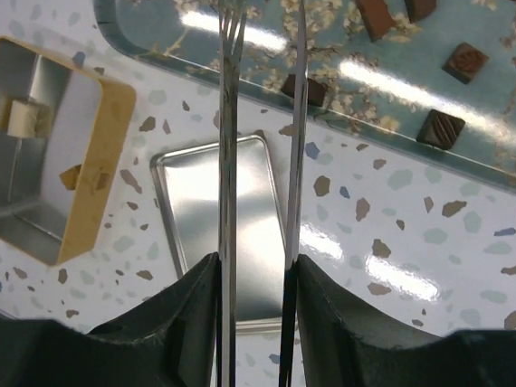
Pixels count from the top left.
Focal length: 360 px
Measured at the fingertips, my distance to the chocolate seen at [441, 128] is 7.9 inches.
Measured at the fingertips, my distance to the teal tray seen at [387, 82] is 8.3 inches.
